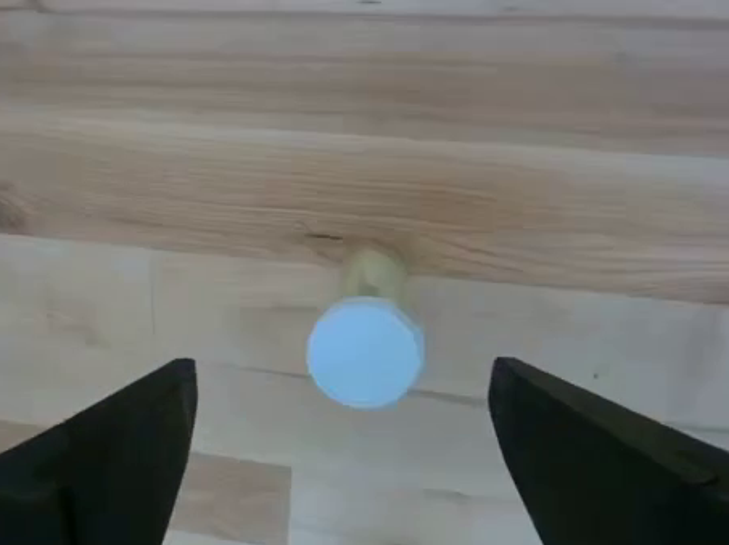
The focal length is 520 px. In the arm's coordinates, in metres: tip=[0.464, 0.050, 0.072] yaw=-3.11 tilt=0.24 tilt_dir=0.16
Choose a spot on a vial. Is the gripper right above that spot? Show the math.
Vial: pixel (367, 344)
Where the gripper would land: (349, 363)
Error right in the image: about 0.004 m
Error up in the image: about 0.005 m
Image right, in the arm's axes = (cos(yaw), sin(yaw)) = (cos(-3.11), sin(-3.11)) = (-1.000, -0.032)
Image up, in the arm's axes = (-sin(yaw), cos(yaw)) = (0.032, -1.000)
Move = error right * image right + error up * image up = 0.004 * (-1.000, -0.032) + 0.005 * (0.032, -1.000) = (-0.004, -0.005) m
Goal = tip + move = (0.464, 0.050) + (-0.004, -0.005) = (0.460, 0.045) m
Distance to move = sqrt((-0.004)^2 + (-0.005)^2) = 0.006 m
Lined up (within 0.02 m)? 0.006 < 0.02, so yes
